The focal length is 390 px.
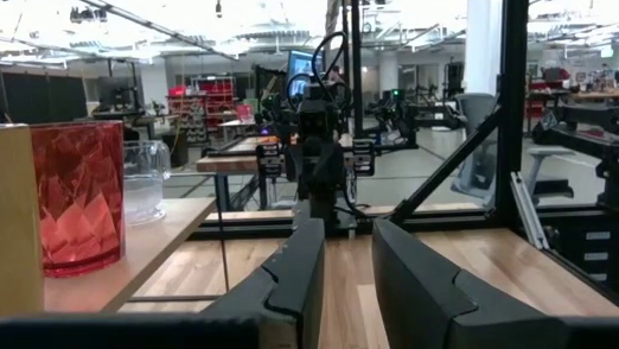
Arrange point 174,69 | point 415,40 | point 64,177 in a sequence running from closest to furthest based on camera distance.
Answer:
point 64,177 < point 415,40 < point 174,69

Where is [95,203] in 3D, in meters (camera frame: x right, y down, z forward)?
(-0.169, 0.023, 0.305)

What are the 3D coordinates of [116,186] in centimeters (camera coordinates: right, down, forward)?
(-15.9, 1.0, 32.1)

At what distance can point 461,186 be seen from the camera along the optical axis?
100.73 inches

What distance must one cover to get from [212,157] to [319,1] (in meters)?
3.88

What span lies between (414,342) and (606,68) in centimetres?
619.6

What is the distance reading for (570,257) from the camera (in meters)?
0.74

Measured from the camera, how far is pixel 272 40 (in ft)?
17.23

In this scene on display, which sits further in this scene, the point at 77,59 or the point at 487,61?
the point at 77,59

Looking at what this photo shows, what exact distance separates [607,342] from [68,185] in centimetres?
33.2

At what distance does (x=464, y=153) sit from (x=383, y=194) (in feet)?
9.09

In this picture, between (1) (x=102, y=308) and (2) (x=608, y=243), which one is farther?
(2) (x=608, y=243)

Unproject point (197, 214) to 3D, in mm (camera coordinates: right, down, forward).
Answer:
(-128, 45, 442)

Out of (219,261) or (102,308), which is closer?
(102,308)

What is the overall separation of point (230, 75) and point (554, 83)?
4244 millimetres

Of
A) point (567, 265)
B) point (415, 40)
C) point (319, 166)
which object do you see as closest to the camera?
point (567, 265)

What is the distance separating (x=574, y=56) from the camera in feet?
15.70

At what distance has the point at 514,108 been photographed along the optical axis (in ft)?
2.26

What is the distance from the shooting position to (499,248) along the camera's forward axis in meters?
0.66

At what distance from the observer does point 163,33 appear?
517.4cm

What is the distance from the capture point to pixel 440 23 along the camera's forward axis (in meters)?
4.76

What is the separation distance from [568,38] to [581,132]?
5.02 meters

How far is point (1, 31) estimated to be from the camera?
4751 mm
